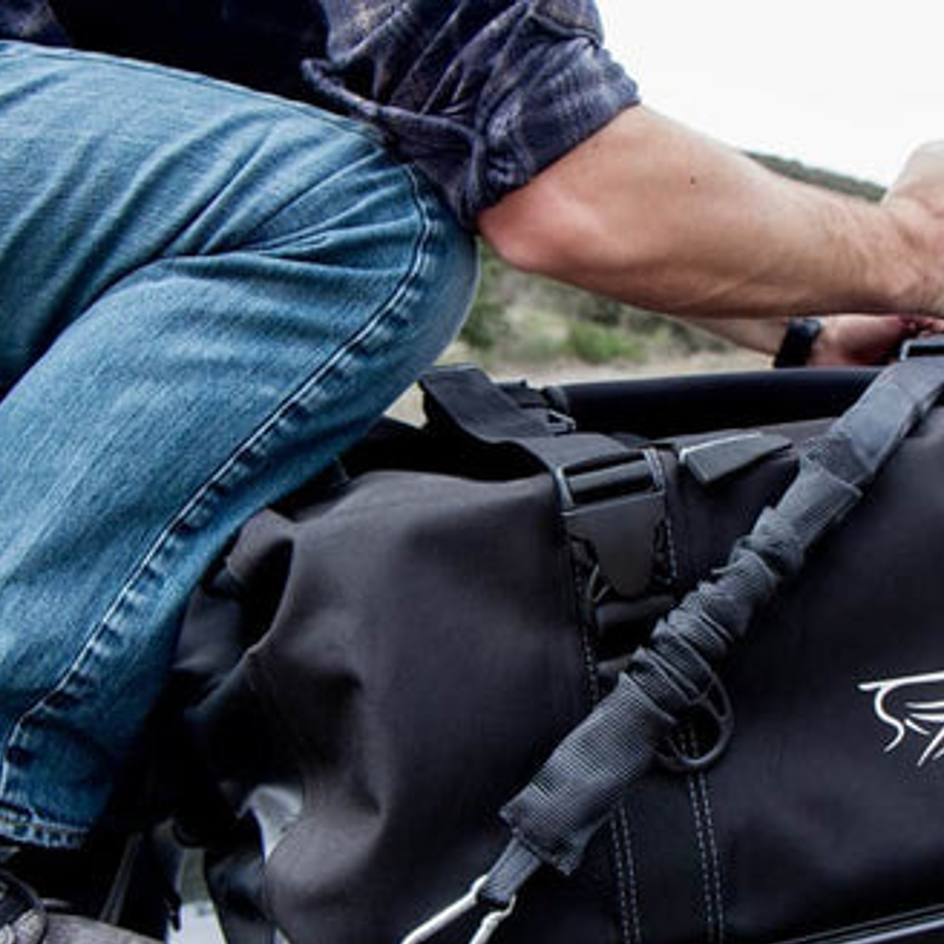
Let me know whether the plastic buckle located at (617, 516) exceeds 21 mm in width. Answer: yes
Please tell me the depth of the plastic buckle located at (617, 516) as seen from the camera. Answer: From the viewpoint of this photo, the plastic buckle located at (617, 516) is 904 mm away.
